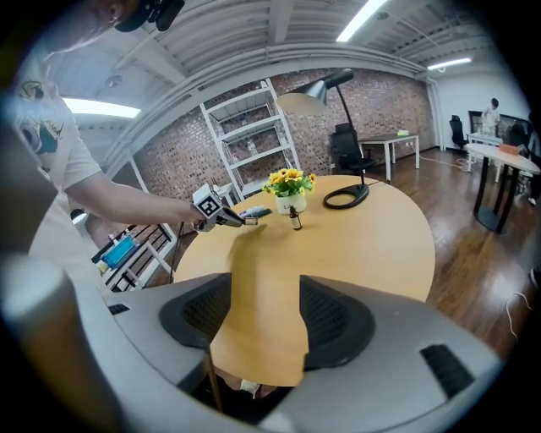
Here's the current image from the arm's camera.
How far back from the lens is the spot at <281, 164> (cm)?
238.0 centimeters

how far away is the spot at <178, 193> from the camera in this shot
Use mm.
2511 millimeters

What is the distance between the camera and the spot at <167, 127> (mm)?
1935 millimeters

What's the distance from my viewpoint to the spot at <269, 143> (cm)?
221.0 centimeters

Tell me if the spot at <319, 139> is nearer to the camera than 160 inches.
yes

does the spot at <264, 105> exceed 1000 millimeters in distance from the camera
yes

